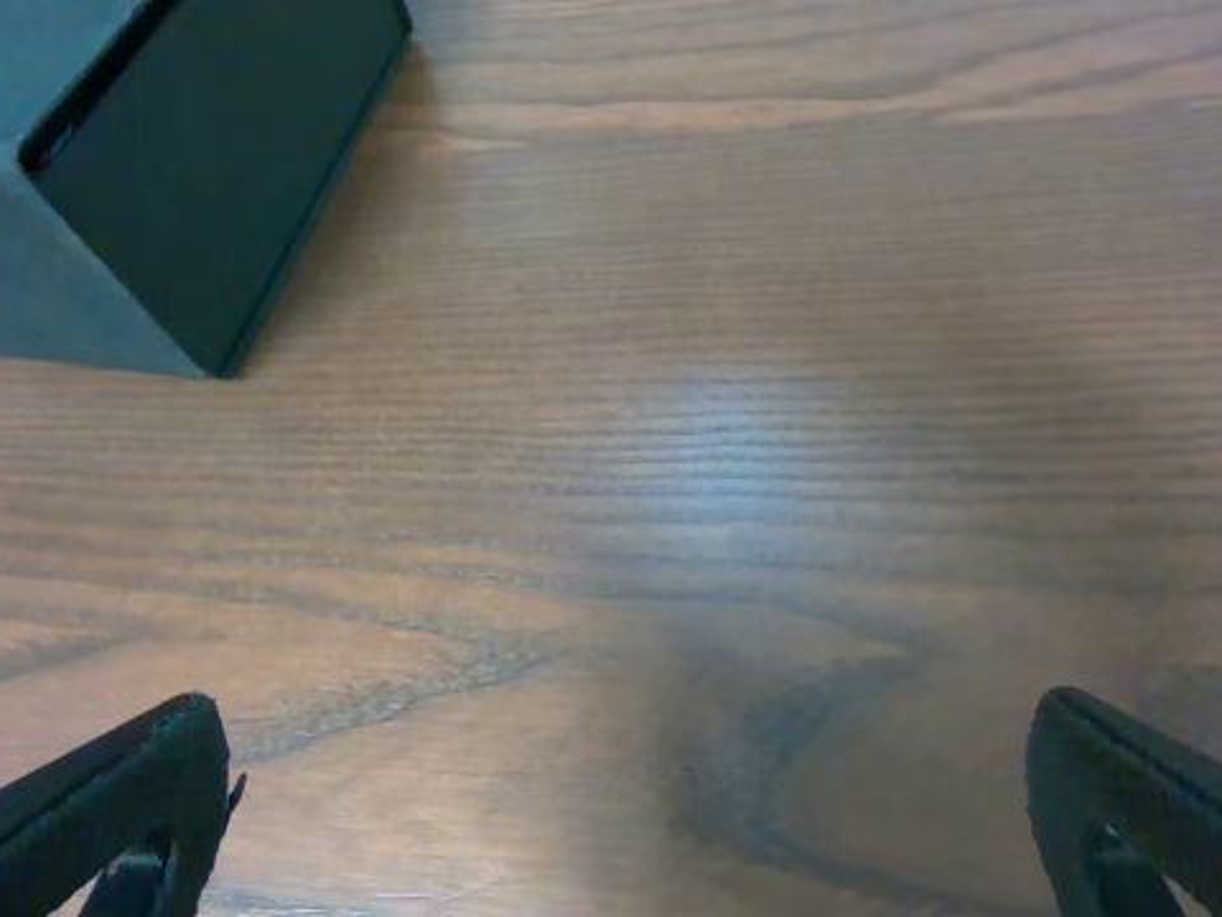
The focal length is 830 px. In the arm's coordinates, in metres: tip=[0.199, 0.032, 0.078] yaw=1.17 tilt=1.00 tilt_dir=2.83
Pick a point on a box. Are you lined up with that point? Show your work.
Box: pixel (75, 151)
Where the gripper would land if it went straight down: (673, 853)
Offset right in the image ≈ -0.132 m
Offset up in the image ≈ 0.142 m
Image right, in the arm's axes = (cos(yaw), sin(yaw)) = (cos(1.17), sin(1.17)) = (0.390, 0.921)
Image up, in the arm's axes = (-sin(yaw), cos(yaw)) = (-0.921, 0.390)
Move = offset right · image right + offset up · image up = -0.132 · (0.390, 0.921) + 0.142 · (-0.921, 0.390) = (-0.182, -0.066) m
New position = tip + move = (0.199, 0.032) + (-0.182, -0.066) = (0.017, -0.034) m
Length of the move = √((-0.182)² + (-0.066)²) = 0.194 m
Lined up (within 0.02 m)? 0.194 ≥ 0.02, so no
